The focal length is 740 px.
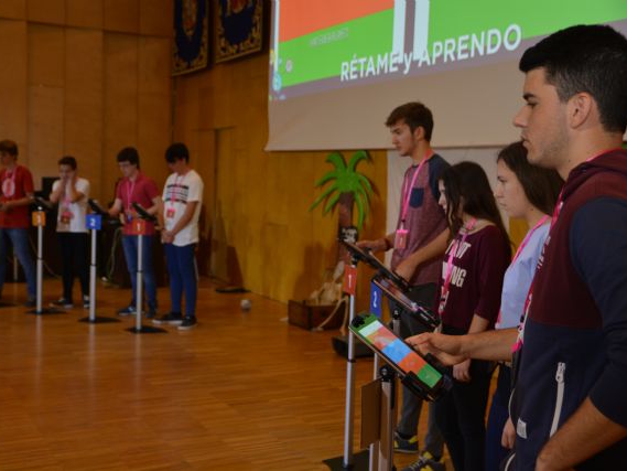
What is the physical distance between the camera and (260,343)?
576 cm

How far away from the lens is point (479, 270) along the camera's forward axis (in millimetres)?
2478

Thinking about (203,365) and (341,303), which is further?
(341,303)

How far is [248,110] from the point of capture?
837cm

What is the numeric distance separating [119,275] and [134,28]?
3.74 metres

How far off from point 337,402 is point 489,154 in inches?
71.6

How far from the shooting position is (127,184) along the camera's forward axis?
643 cm

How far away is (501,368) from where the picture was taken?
2350mm

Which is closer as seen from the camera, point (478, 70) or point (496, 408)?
point (496, 408)

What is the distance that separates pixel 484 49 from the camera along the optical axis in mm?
3699

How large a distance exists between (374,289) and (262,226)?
5.57m

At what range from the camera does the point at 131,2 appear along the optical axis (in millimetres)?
10071

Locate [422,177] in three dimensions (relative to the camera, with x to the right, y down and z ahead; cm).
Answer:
(50, -27, 340)

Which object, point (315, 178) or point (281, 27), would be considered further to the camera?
point (315, 178)

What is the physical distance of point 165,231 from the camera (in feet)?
19.9

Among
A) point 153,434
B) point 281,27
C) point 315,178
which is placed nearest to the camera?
point 153,434

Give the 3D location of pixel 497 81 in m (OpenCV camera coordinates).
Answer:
(0.91, -0.76, 3.65)

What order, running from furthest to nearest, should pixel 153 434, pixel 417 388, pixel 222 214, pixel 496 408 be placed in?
pixel 222 214 → pixel 153 434 → pixel 496 408 → pixel 417 388

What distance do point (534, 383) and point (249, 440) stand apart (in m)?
2.56

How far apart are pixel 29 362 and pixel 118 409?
125 centimetres

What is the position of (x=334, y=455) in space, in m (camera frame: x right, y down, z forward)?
(0.10, 1.02, 3.43)

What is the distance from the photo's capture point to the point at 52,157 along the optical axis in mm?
9715

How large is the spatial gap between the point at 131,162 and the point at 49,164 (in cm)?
388
